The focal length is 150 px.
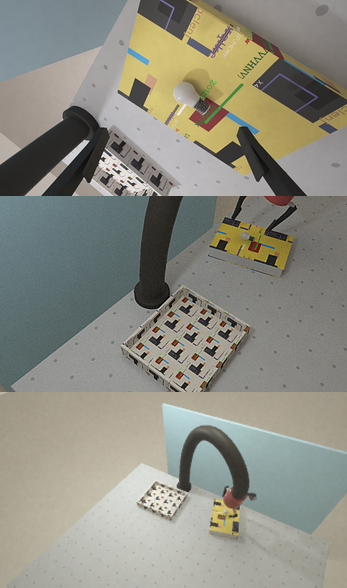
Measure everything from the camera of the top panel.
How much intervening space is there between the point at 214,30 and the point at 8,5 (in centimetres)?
56.7

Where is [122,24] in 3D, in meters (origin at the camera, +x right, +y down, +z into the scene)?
(-0.064, -0.093, 0.196)

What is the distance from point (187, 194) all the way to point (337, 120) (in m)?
0.335

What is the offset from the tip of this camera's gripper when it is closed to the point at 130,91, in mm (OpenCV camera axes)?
(-56, -36, 78)

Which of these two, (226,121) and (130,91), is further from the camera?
(130,91)

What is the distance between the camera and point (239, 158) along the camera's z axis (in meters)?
0.193

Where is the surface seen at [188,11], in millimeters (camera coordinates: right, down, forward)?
(12, -72, 127)

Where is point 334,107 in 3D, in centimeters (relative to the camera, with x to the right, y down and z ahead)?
(13.0, 0.8, 12.5)

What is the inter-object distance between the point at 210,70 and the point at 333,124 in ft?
0.371

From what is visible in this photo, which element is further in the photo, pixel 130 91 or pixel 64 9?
pixel 64 9

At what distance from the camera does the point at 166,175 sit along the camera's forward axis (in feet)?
1.167

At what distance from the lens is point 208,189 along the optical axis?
0.321m

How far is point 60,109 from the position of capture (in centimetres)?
179.0

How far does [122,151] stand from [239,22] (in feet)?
1.033

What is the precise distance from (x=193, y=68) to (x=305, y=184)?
0.237 meters

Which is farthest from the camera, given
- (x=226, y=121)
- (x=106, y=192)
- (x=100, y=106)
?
(x=106, y=192)

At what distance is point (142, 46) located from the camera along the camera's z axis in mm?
161

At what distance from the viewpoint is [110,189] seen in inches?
18.57

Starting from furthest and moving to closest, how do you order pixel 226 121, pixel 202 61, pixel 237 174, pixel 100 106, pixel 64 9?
pixel 64 9 > pixel 100 106 > pixel 237 174 > pixel 226 121 > pixel 202 61

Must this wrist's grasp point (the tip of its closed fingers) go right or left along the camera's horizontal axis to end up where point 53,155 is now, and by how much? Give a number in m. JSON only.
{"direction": "left", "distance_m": 0.215}

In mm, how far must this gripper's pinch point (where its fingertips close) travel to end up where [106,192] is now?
642

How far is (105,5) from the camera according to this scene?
701mm

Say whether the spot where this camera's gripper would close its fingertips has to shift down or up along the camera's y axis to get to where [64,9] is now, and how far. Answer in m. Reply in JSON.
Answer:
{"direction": "up", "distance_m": 0.338}

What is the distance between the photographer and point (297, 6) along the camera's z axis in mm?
128

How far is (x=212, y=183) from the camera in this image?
0.304 metres

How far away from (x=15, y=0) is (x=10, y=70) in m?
0.314

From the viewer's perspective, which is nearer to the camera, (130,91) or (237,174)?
(130,91)
